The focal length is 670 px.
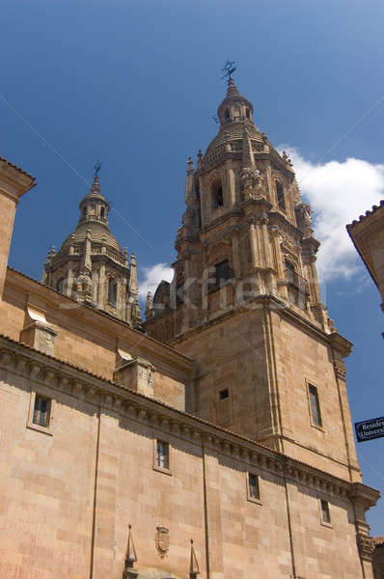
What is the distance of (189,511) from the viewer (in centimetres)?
1889

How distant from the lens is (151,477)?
1822 cm

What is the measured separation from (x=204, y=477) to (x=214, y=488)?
51 cm

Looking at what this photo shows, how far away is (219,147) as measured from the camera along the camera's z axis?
120ft

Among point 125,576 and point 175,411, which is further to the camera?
point 175,411

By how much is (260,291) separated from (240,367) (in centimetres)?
343

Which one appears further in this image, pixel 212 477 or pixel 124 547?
pixel 212 477

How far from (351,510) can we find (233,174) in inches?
684

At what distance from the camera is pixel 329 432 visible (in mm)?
28484

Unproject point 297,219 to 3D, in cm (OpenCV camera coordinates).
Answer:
(573, -379, 3619)

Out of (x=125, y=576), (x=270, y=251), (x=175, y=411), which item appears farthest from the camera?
(x=270, y=251)

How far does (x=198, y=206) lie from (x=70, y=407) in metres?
20.9

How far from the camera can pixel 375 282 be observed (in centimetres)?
2077

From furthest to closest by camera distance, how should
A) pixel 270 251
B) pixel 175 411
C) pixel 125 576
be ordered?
pixel 270 251 > pixel 175 411 > pixel 125 576

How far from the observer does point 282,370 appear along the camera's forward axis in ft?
88.9

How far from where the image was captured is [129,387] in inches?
920

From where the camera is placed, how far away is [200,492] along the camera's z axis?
1952 centimetres

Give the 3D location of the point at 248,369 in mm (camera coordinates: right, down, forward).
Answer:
(2320, 3271, 27438)

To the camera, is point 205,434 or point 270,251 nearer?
point 205,434

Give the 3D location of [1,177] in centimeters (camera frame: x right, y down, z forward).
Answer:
(-547, -323, 1917)

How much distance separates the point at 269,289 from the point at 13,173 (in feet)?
43.8

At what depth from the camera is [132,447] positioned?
18109 millimetres

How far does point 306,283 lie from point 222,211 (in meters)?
5.57
